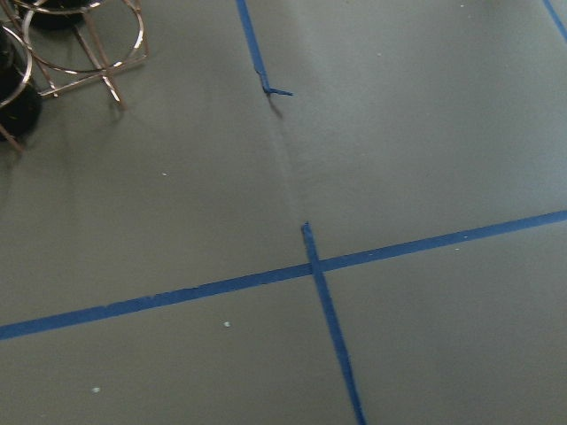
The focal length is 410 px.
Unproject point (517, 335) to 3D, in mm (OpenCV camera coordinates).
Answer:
(200, 103, 352)

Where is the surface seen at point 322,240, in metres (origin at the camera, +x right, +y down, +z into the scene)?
(0.032, 0.022, 0.350)

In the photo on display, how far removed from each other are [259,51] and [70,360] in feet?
1.036

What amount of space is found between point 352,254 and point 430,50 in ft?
0.840

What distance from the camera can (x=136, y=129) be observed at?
357 millimetres

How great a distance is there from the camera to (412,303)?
13.59 inches

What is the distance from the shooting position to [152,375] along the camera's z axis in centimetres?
29.4

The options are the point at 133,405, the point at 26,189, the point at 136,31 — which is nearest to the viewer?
the point at 133,405

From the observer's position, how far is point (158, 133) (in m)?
0.359

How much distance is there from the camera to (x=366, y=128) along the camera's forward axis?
1.306ft

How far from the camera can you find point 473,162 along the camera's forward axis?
0.407 meters

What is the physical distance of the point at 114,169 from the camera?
13.43 inches

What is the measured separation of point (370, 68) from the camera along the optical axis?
1.397 feet

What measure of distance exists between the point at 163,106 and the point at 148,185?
0.078 m

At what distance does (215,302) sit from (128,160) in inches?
5.52

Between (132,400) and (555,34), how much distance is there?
59.5cm

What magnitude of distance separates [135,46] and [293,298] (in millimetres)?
272

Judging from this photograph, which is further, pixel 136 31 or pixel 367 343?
pixel 136 31

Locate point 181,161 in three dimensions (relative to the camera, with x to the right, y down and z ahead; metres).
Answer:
(-0.088, -0.046, 0.354)

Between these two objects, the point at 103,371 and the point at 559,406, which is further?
the point at 559,406

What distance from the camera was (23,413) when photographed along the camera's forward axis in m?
0.273

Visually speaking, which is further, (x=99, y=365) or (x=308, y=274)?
(x=308, y=274)

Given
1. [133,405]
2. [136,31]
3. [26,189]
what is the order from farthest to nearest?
1. [136,31]
2. [26,189]
3. [133,405]
